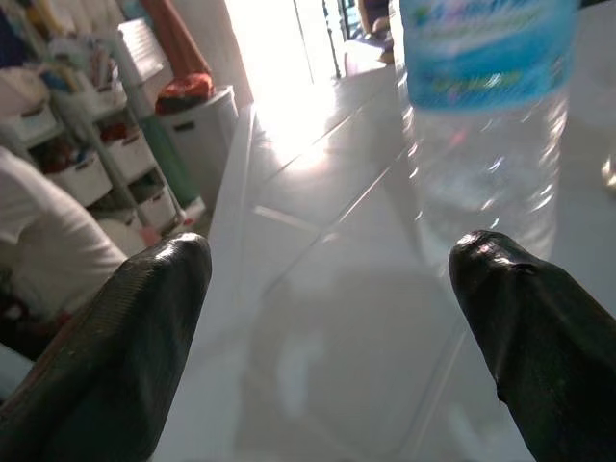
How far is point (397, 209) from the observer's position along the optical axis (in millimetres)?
271

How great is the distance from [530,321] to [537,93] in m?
0.09

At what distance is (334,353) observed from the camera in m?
0.18

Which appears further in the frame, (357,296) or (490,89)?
(357,296)

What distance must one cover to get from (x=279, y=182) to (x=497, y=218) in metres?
0.24

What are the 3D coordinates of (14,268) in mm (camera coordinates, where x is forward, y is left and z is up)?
(796, 603, -76)

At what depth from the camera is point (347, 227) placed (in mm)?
267

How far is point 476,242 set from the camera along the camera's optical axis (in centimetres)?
9.2

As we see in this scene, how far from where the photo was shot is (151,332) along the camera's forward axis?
0.07m

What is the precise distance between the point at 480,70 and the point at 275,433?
0.15 meters

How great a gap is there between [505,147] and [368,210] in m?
0.15

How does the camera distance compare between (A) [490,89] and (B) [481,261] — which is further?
(A) [490,89]

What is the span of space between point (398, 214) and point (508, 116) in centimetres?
13.8

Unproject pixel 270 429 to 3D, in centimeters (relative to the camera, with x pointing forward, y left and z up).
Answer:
(15.6, 1.5, -8.0)

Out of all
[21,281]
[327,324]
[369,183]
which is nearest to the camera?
[327,324]

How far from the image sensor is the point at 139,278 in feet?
0.23

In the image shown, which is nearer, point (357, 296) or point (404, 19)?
point (404, 19)

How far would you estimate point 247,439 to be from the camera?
0.506 feet

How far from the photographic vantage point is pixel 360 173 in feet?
1.11

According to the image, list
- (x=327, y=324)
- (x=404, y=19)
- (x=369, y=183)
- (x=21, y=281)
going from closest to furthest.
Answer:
(x=404, y=19) < (x=327, y=324) < (x=369, y=183) < (x=21, y=281)

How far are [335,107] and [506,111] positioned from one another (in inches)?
17.05

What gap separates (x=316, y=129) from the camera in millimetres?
479

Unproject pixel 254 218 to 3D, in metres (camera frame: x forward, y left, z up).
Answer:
(0.314, 0.044, 0.010)
